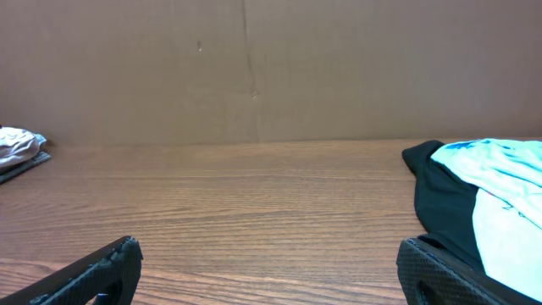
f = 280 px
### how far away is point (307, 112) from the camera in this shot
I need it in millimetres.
599 mm

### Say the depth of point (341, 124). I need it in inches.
23.8 in

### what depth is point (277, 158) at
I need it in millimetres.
569 mm

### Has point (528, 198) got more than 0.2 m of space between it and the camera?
yes

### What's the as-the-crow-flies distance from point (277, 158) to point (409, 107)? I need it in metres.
0.293 m

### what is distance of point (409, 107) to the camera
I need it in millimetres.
567 mm

